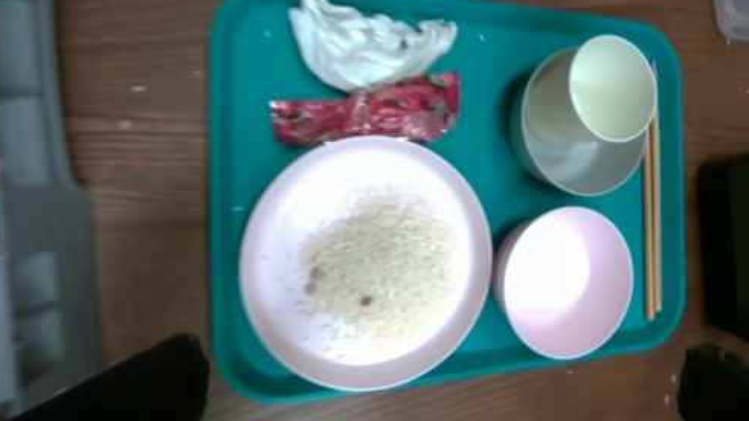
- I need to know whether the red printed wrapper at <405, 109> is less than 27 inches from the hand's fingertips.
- Yes
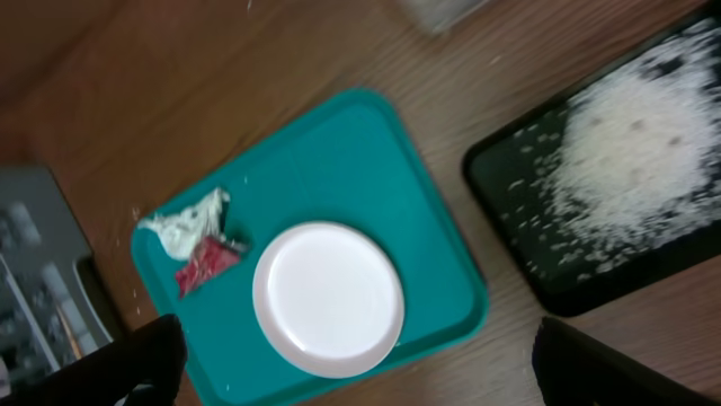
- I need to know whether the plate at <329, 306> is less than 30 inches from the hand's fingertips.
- Yes
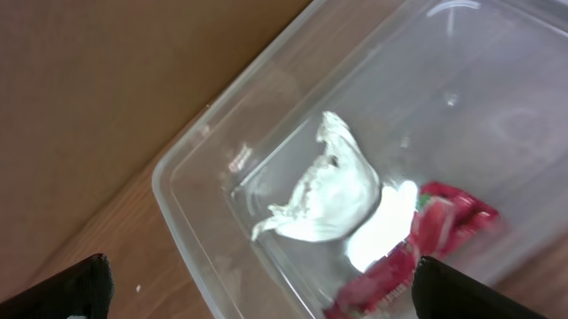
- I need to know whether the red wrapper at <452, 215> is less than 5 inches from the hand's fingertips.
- No
